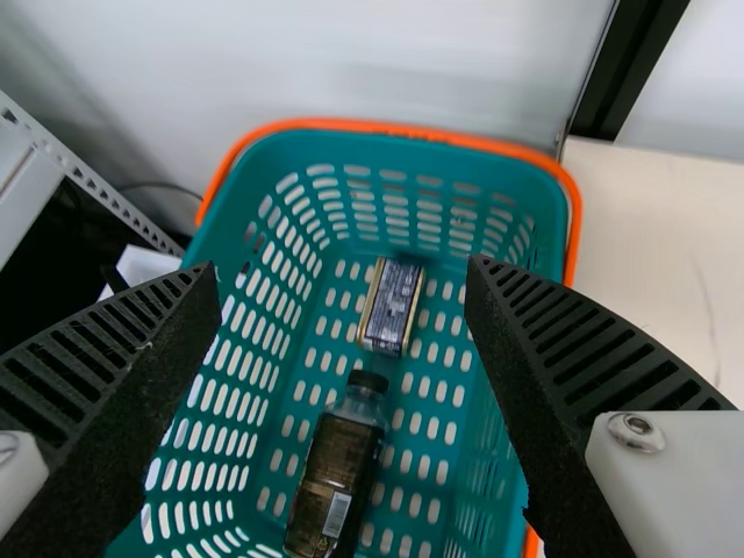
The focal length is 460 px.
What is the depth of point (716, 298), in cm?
34.4
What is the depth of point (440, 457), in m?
0.45
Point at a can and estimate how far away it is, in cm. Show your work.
Location: (392, 305)
Opposite edges: (379, 352), (400, 262)
Size in the image = sqrt((400 - 379)**2 + (352 - 262)**2) = 92 px
Real size ~ 9.8 cm
Depth = focal length * real size / size in the image = 460 * 9.8 / 92 = 49.0 cm
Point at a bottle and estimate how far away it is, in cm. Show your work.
Location: (335, 481)
Opposite edges: (307, 458), (373, 476)
Size in the image = sqrt((373 - 307)**2 + (476 - 458)**2) = 68 px
Real size ~ 6.0 cm
Depth = focal length * real size / size in the image = 460 * 6.0 / 68 = 40.6 cm
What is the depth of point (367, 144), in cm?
40.3
